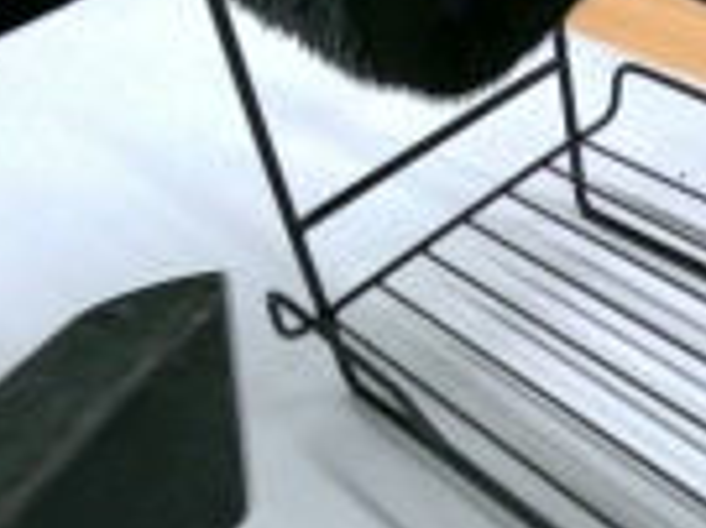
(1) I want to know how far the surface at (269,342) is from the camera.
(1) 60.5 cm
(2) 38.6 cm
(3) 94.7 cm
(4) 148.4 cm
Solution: (2)
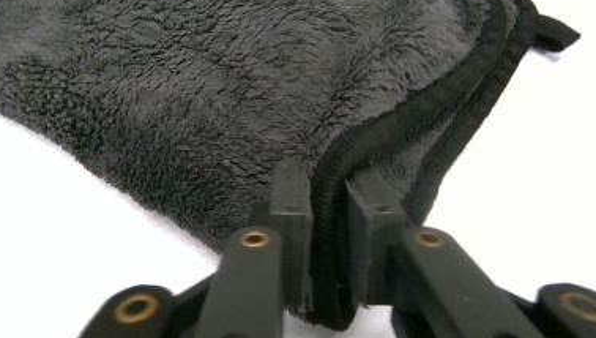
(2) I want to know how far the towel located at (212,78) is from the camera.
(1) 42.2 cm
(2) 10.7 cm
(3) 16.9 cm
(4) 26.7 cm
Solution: (2)
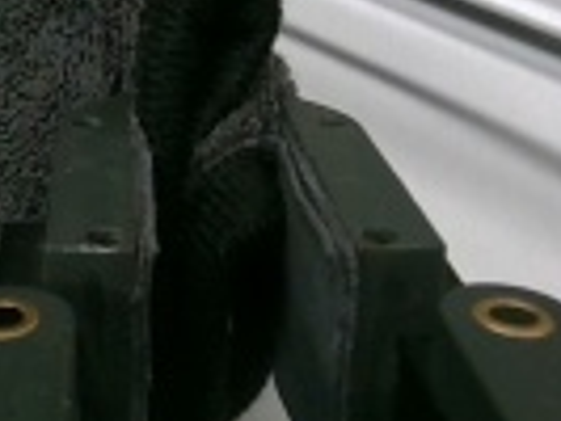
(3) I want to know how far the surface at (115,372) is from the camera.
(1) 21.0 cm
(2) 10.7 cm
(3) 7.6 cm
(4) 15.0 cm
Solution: (3)
